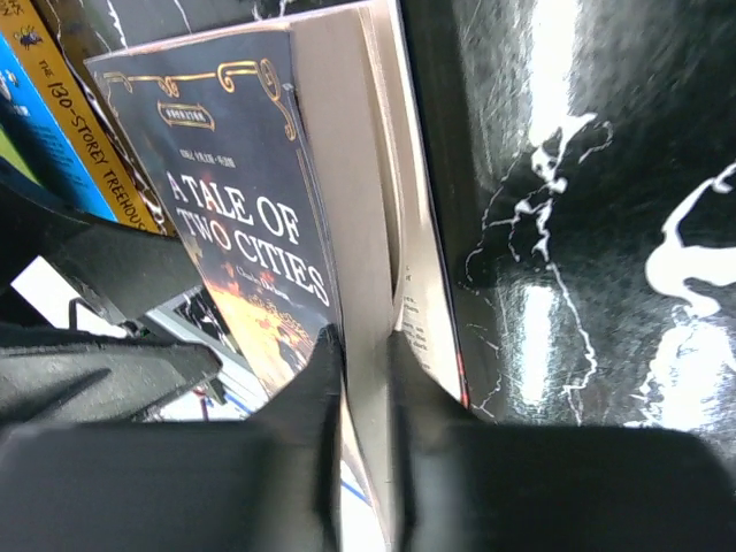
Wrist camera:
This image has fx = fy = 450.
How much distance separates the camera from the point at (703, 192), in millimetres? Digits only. 84
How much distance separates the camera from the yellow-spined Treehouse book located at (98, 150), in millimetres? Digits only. 259
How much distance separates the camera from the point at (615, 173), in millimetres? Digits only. 92
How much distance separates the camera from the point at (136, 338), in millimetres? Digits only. 160
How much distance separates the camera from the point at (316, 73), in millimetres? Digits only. 103
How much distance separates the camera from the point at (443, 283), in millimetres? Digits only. 145
